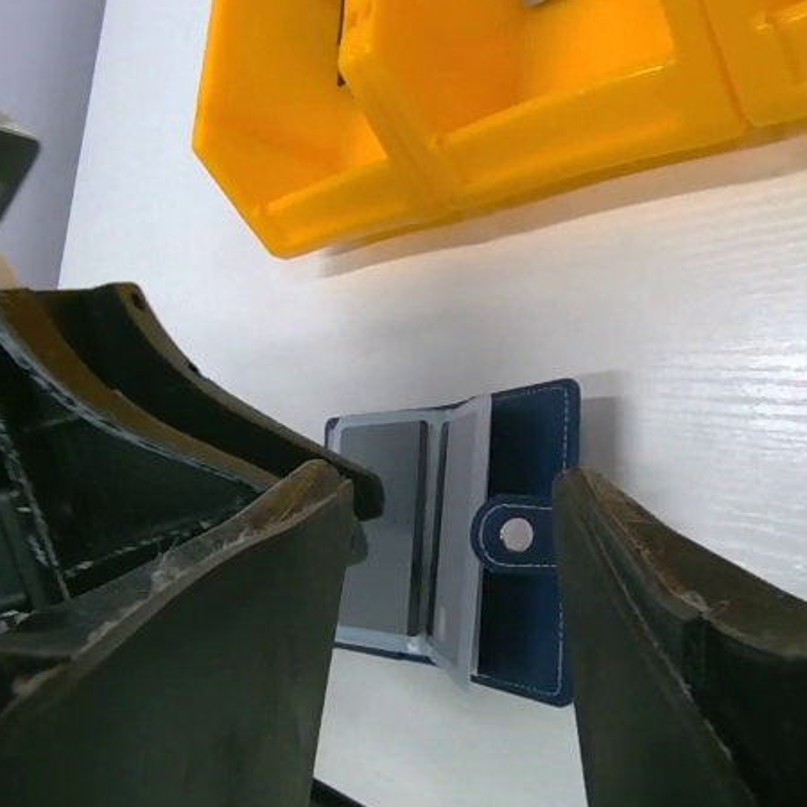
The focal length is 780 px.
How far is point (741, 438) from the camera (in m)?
0.233
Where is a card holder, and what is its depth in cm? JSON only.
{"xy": [452, 599], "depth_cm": 27.8}
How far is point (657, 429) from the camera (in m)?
0.253
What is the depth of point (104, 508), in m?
0.215
